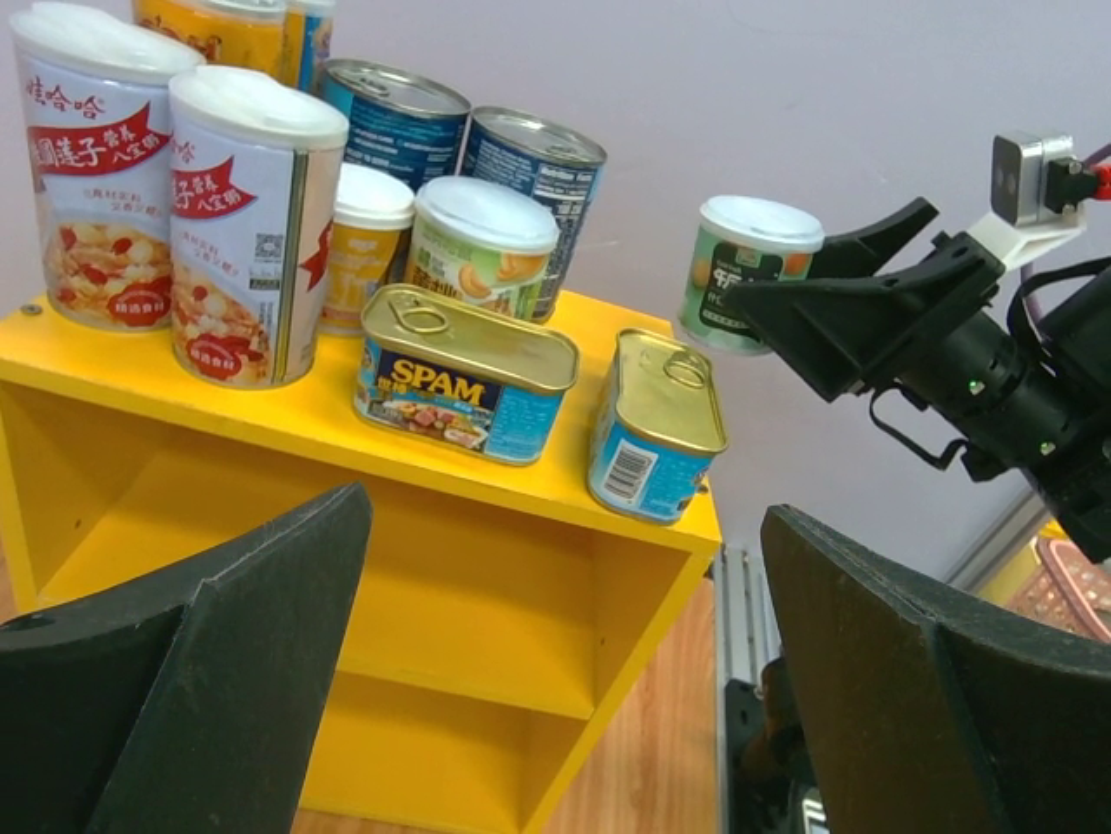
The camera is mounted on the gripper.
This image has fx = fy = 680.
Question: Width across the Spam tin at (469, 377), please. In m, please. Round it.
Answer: 0.09 m

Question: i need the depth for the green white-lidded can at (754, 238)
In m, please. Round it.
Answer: 0.35 m

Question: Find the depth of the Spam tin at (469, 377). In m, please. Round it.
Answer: 0.30 m

